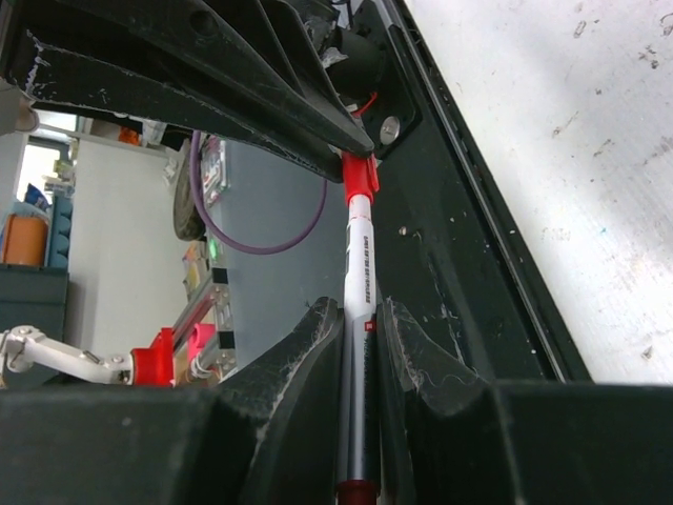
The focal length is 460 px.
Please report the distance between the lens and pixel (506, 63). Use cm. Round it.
approximately 36 cm
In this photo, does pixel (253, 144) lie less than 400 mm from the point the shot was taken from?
yes
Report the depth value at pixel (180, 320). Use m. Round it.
approximately 0.96 m
